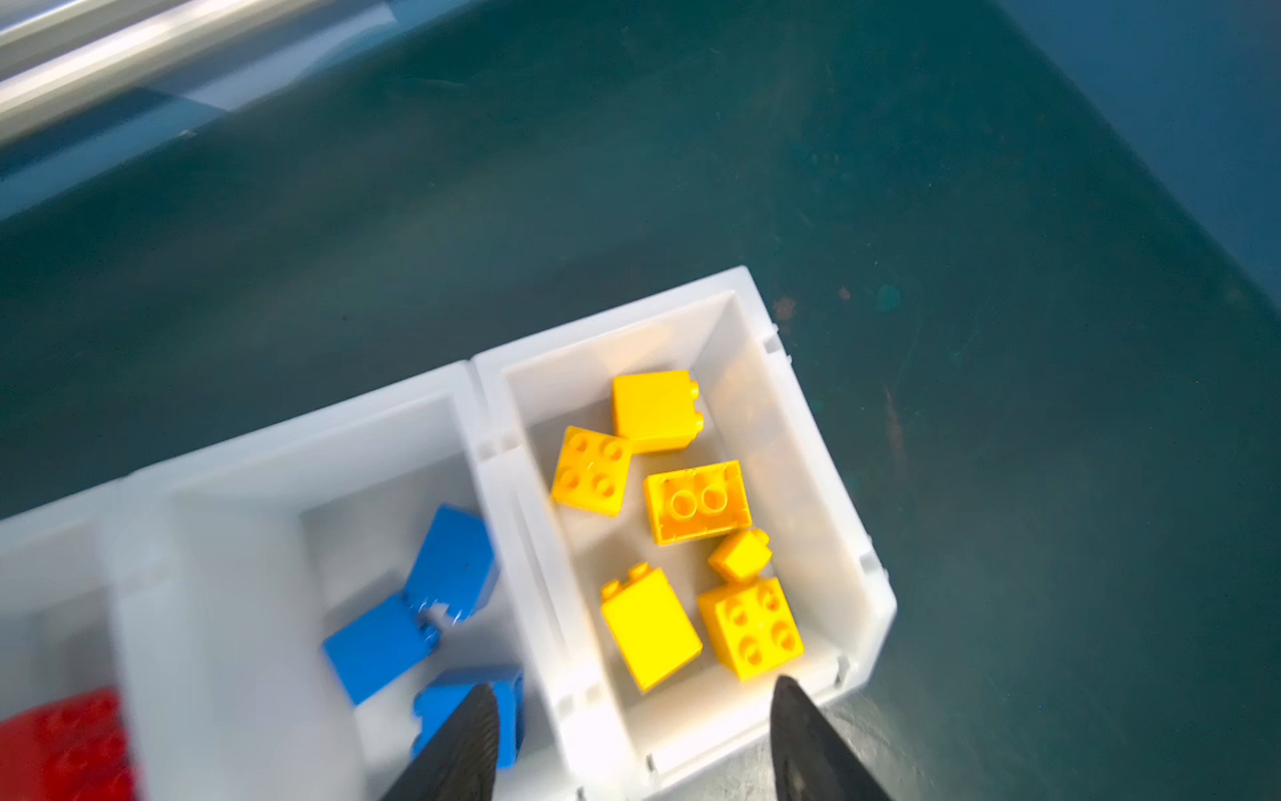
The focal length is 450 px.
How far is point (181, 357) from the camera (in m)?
0.238
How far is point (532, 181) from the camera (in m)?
0.272
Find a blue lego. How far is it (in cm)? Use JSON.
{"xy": [384, 643], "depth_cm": 19.9}
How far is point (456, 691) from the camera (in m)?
0.188
